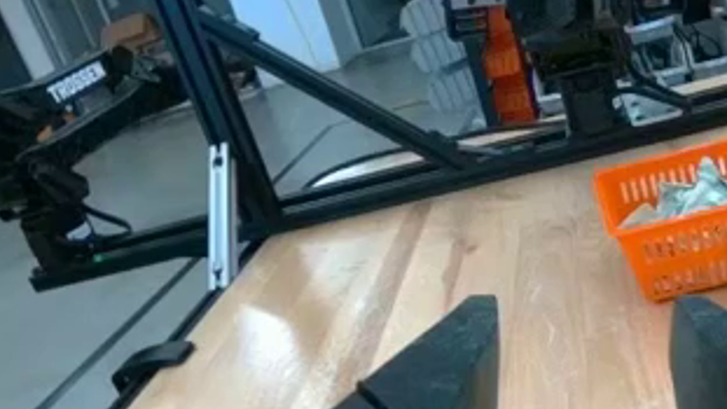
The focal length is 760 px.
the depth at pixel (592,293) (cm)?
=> 47.5 centimetres from the camera.
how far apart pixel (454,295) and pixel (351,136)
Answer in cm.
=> Straight line: 364.7 centimetres.
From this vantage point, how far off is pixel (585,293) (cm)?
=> I'd estimate 47.8 centimetres.
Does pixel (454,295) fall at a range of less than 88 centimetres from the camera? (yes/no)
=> Yes
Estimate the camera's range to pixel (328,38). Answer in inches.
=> Looks like 208.4 inches.
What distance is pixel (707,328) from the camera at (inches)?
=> 3.4 inches.
